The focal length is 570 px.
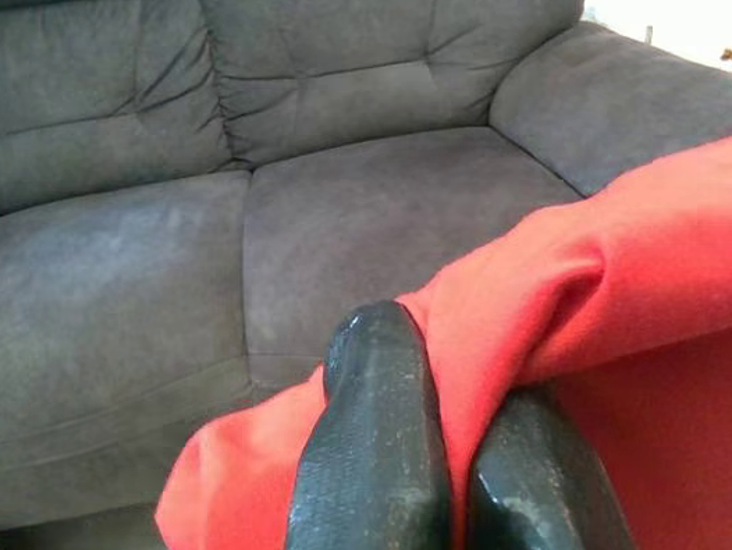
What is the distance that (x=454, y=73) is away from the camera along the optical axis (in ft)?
3.234

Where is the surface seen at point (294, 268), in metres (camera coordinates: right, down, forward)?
(-0.086, -0.008, 0.697)

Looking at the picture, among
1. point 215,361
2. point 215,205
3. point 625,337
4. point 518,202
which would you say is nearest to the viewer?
point 625,337

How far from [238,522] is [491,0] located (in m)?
1.032

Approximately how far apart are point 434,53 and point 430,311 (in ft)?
3.205

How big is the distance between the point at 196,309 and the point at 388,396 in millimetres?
637

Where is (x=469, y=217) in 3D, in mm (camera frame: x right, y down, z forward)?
(132, -72, 718)

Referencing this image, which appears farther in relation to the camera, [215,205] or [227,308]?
[215,205]

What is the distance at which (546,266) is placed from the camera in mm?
63

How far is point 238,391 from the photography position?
0.630 metres

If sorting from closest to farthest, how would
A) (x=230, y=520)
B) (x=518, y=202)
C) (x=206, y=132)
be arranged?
(x=230, y=520) → (x=518, y=202) → (x=206, y=132)

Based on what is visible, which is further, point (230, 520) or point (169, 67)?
point (169, 67)

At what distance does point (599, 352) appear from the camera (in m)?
0.062

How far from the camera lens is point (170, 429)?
2.081ft

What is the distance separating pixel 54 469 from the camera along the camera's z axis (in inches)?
25.04

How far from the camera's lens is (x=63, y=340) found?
64.5 centimetres

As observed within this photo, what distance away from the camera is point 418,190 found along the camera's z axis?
0.786m

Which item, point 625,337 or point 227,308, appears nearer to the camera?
point 625,337

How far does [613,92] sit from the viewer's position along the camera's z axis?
78.6 cm

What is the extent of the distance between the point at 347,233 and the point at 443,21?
47.0 cm

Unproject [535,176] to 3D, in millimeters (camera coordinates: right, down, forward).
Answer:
(241, -140, 802)

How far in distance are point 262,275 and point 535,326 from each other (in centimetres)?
65.7

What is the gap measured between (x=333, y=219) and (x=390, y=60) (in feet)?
1.218
